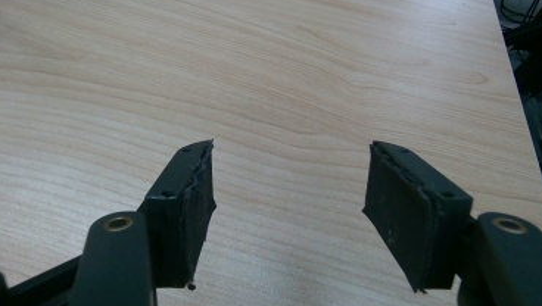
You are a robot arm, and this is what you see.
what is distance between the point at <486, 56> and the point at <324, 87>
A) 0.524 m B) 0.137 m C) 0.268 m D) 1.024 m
B
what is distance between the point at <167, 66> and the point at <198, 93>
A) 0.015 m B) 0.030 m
B
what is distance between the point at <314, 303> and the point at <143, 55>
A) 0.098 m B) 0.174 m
B
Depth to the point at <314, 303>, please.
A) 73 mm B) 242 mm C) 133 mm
C
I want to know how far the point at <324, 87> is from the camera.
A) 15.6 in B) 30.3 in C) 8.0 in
C
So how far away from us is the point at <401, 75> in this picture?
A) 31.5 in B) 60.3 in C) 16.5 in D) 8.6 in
D
